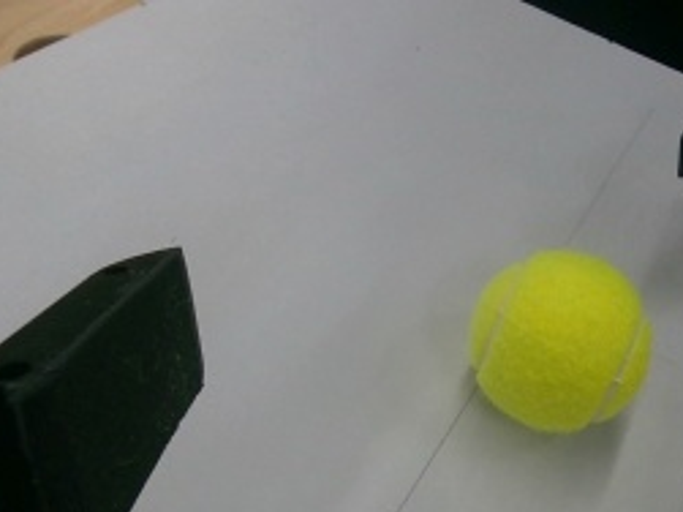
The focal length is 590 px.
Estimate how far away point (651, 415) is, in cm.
25.2
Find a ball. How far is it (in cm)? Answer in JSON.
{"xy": [559, 339], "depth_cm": 19.3}
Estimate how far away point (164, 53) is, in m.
0.335
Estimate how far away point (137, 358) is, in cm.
7.8
